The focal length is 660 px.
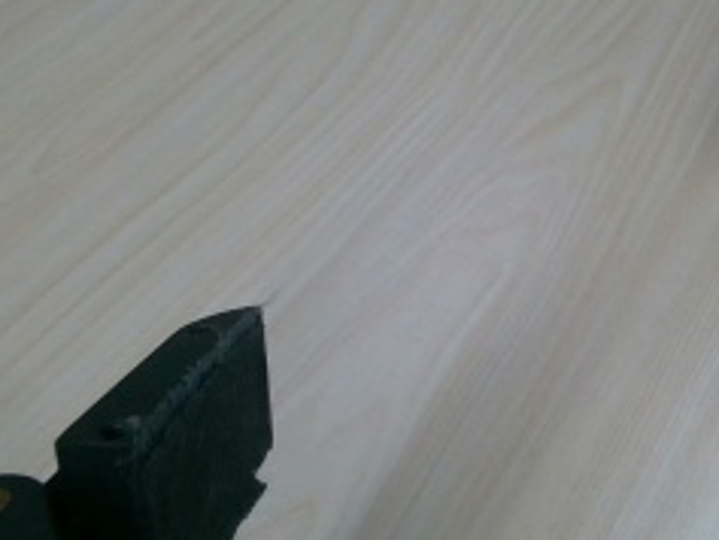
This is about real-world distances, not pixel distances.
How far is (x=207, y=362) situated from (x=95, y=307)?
20.0 centimetres

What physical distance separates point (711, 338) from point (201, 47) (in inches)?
10.58

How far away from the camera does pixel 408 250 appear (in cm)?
26.9

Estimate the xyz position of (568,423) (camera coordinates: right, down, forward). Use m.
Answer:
(0.075, 0.055, 0.226)

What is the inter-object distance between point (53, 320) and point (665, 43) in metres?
0.307

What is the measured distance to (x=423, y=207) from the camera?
0.279 m

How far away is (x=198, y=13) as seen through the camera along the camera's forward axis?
351 mm

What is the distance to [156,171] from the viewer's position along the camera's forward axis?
299mm

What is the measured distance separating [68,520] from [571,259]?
22.5 centimetres

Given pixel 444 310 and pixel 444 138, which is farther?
pixel 444 138

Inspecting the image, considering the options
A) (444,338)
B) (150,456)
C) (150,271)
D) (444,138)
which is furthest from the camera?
(444,138)

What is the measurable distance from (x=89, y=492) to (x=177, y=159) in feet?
0.814

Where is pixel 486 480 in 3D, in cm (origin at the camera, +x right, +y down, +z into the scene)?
(4.4, 7.2, 21.9)

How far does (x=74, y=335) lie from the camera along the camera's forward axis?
10.27 inches

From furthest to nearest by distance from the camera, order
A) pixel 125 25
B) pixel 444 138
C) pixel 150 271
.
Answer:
pixel 125 25
pixel 444 138
pixel 150 271

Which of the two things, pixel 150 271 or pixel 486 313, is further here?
pixel 150 271

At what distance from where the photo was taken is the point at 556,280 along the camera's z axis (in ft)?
0.841

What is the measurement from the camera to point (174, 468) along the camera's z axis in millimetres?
74

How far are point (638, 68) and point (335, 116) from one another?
0.152 meters

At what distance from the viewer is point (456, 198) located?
0.921 ft

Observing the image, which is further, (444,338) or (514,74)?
(514,74)

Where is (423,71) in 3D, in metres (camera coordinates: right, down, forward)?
(0.032, -0.096, 0.322)

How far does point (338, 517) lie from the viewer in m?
0.217
